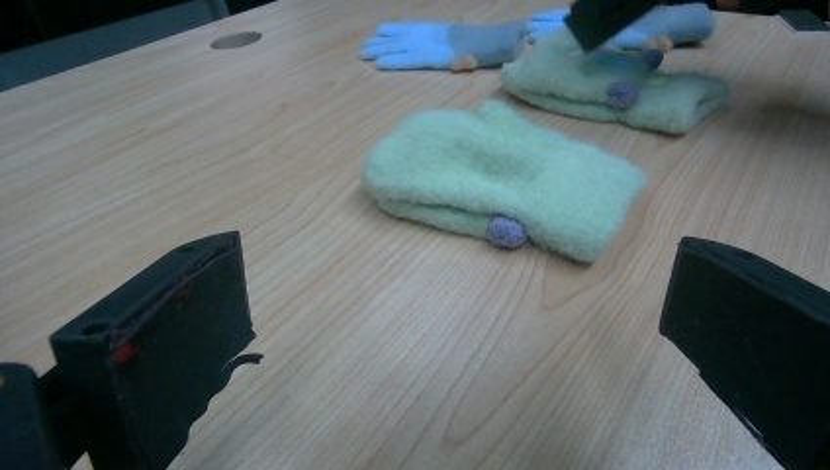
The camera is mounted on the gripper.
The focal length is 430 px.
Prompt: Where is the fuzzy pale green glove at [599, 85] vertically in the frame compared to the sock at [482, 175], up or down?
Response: Up.

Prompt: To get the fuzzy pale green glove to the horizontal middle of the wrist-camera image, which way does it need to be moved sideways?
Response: Left.

